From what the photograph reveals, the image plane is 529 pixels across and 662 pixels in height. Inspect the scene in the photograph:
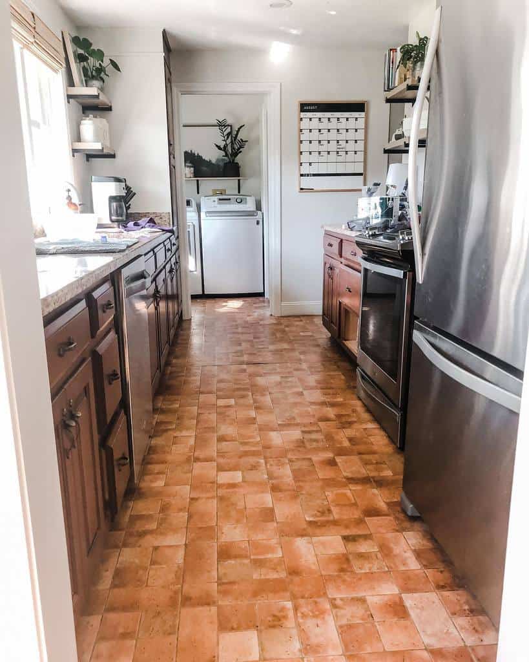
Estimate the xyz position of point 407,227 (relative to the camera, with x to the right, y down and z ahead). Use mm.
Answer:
(659, -477, 2354)

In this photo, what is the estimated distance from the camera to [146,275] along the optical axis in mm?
2320

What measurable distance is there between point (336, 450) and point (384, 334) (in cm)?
56

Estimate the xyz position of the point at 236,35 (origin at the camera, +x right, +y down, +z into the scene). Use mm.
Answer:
(-222, -2308, 3998)

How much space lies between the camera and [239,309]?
533cm

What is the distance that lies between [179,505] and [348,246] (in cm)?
193

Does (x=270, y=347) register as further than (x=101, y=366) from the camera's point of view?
Yes

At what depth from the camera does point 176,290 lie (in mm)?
4039

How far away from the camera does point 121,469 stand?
5.53 ft

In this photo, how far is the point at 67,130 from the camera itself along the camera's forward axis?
3.43 m

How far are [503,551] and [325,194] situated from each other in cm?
406

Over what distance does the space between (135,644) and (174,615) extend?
0.39 ft

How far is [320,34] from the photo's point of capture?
408 centimetres

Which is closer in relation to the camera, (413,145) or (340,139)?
(413,145)

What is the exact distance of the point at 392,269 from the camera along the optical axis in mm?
2158

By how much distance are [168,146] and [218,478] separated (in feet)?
9.72

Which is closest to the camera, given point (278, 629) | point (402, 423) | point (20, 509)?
point (20, 509)

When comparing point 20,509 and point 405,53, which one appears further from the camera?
point 405,53

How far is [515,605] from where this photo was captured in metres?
0.93

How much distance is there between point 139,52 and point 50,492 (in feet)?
12.9

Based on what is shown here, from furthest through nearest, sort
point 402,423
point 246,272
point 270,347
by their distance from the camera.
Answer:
1. point 246,272
2. point 270,347
3. point 402,423

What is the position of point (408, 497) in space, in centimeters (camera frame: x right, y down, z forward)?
(48, 56, 171)

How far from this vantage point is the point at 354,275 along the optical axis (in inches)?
119
